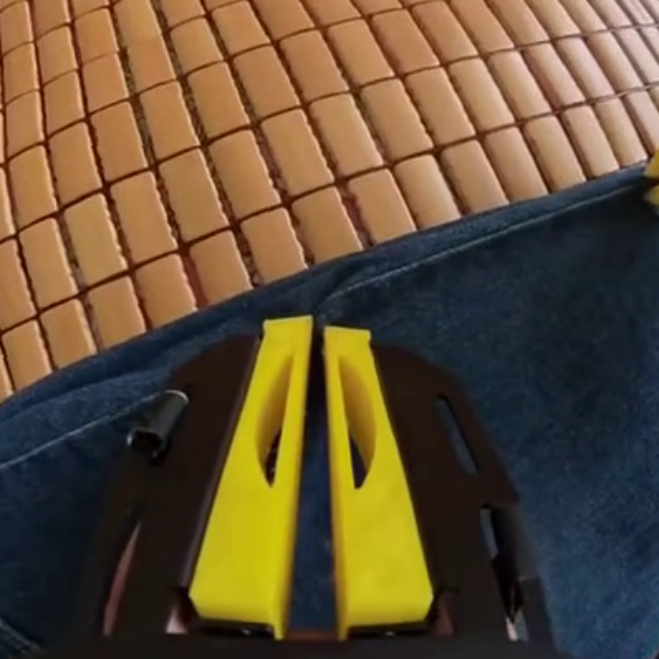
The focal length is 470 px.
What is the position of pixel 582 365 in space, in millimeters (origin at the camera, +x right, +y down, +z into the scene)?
(118, 17, 200)

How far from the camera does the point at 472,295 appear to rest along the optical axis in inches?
7.74

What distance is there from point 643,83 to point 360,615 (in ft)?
1.059

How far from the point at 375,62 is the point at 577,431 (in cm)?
20.9

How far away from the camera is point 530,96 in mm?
224

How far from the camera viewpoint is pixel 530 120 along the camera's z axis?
0.734 ft

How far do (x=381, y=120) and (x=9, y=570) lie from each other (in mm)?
276

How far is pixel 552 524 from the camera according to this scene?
0.623 ft

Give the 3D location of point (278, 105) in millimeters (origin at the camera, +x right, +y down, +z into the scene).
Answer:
(-25, -110, 214)

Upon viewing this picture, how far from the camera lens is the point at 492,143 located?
0.219 m

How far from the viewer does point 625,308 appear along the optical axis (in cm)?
20.4

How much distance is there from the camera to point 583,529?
19.1cm

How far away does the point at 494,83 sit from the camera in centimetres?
22.3

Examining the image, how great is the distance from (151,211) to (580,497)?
0.242 metres

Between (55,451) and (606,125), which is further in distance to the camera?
(606,125)

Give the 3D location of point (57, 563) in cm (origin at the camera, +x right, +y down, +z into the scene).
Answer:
(-11.6, 10.1, 16.6)

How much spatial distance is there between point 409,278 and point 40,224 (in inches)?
7.07

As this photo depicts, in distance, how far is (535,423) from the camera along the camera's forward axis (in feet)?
0.638

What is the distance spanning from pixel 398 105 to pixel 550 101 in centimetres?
8.9
